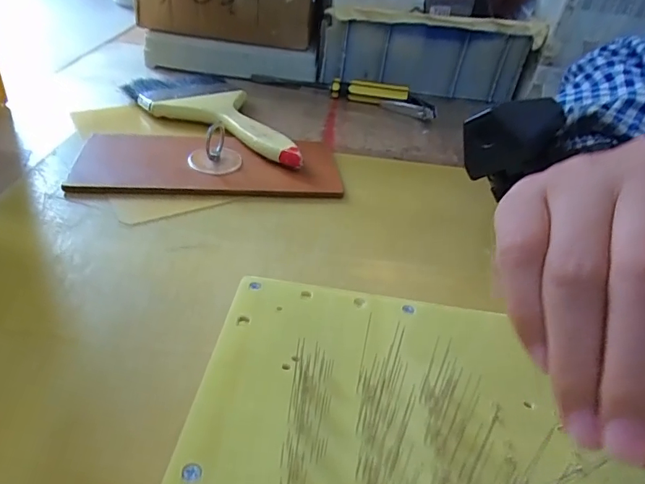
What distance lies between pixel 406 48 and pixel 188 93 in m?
0.231

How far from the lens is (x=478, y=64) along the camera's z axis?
0.514 metres

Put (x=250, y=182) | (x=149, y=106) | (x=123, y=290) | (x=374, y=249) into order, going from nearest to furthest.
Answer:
(x=123, y=290) → (x=374, y=249) → (x=250, y=182) → (x=149, y=106)

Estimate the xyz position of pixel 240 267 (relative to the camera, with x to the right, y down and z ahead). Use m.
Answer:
(-0.049, 0.015, 0.275)

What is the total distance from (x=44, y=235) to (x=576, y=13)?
1.646 ft

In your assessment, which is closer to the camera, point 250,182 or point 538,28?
point 250,182

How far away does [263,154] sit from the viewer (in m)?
0.365

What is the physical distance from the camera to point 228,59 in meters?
0.512

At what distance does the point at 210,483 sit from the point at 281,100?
426mm

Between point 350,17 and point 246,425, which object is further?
point 350,17

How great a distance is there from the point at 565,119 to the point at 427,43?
27.8 cm

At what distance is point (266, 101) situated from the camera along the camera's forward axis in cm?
48.1

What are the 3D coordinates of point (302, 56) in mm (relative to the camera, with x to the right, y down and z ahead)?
(-22, -200, 508)

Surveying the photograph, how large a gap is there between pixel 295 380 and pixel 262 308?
4.1 cm

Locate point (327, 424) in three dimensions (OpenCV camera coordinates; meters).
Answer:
(0.001, 0.059, 0.151)

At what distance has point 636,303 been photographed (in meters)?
0.116

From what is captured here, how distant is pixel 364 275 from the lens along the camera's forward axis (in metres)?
0.280

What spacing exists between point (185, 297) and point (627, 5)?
48.8 centimetres

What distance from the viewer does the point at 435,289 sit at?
0.281 metres

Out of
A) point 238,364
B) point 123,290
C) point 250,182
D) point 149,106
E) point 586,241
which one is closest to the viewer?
point 586,241

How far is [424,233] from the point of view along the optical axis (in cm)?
32.1

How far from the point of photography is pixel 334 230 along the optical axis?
12.11 inches

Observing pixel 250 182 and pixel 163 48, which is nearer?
pixel 250 182
